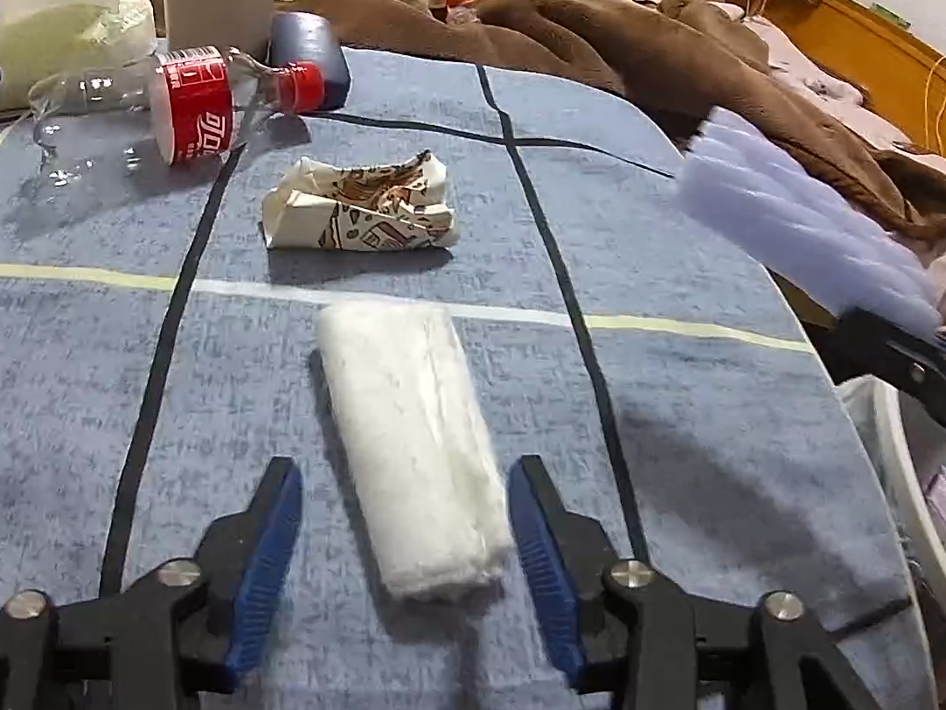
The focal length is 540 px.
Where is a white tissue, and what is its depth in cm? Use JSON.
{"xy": [417, 442], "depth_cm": 14.8}
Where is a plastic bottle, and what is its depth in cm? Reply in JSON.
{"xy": [184, 99], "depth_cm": 21.9}
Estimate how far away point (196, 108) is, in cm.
22.4
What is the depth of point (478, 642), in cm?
12.9
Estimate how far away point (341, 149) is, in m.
0.28
